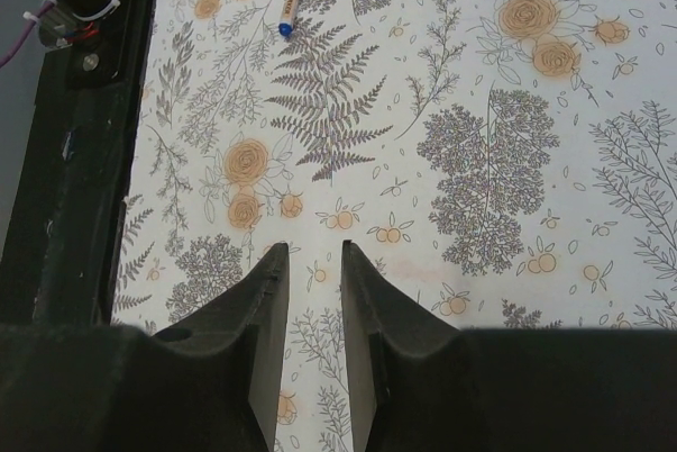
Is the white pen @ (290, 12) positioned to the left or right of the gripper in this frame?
Left, judging by the image.

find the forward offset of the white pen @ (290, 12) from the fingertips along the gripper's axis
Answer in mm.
279 mm or so.

